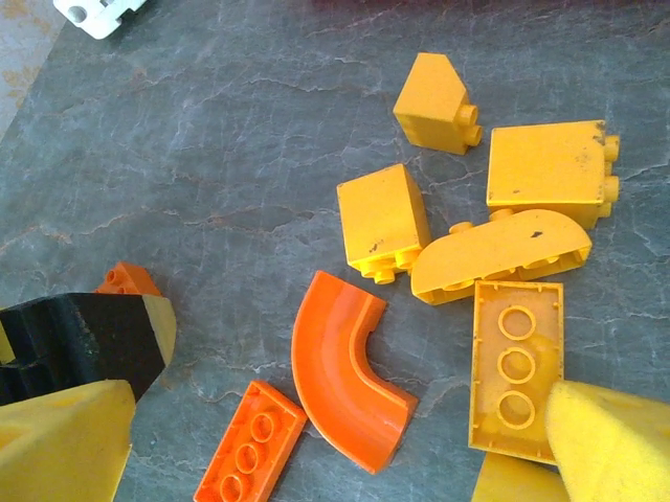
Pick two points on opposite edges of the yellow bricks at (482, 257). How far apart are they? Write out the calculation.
Physical size ~ 6.2 cm
Endpoints: (411, 276), (584, 230)
Size in pixels = sqrt((584 - 411)**2 + (276 - 230)**2) = 179 px
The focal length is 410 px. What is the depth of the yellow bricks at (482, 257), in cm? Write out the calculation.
Distance = focal length * physical size / size in pixels = 410 * 6.2 / 179 = 14.2 cm
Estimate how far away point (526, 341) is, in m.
0.156
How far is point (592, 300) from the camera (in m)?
0.159
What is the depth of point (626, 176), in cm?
16.5
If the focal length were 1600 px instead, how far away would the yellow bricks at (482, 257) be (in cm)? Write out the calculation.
Distance = focal length * physical size / size in pixels = 1600 * 6.2 / 179 = 55.4 cm
